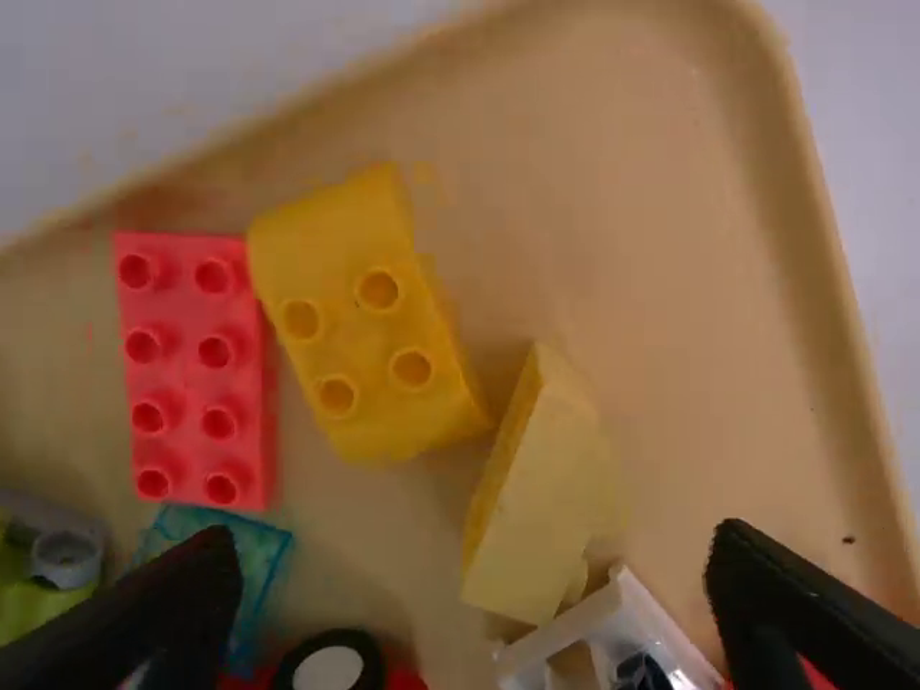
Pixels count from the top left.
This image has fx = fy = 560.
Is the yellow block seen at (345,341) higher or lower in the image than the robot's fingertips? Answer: higher
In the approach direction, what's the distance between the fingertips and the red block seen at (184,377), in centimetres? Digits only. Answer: 4
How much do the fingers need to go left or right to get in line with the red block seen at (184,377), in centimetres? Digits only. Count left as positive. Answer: +6
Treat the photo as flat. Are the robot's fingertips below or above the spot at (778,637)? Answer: above
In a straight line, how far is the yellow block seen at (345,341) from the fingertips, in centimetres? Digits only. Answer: 5
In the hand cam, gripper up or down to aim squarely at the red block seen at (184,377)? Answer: up
